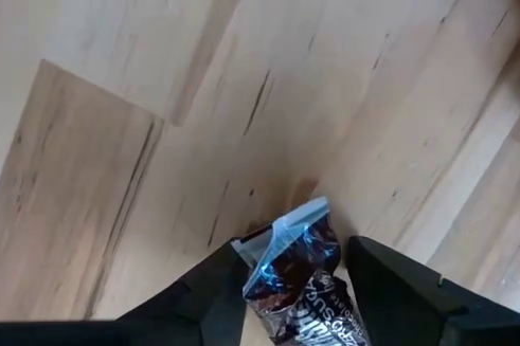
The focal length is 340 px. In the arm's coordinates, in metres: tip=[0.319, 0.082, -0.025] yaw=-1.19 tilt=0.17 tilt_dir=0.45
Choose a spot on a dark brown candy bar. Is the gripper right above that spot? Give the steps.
Dark brown candy bar: pixel (301, 299)
Where the gripper would land: (304, 249)
Error right in the picture ≈ -0.003 m
Error up in the picture ≈ -0.005 m
Picture right, in the arm's axes = (cos(yaw), sin(yaw)) = (cos(-1.19), sin(-1.19)) = (0.372, -0.928)
Picture up, in the arm's axes = (-sin(yaw), cos(yaw)) = (0.928, 0.372)
Move = error right × picture right + error up × picture up = -0.003 × (0.372, -0.928) + (-0.005) × (0.928, 0.372) = (-0.006, 0.001) m
Goal = tip + move = (0.319, 0.082) + (-0.006, 0.001) = (0.313, 0.083) m
Distance to move = √((-0.006)² + 0.001²) = 0.006 m
Lined up (within 0.02 m)? 0.006 < 0.02, so yes
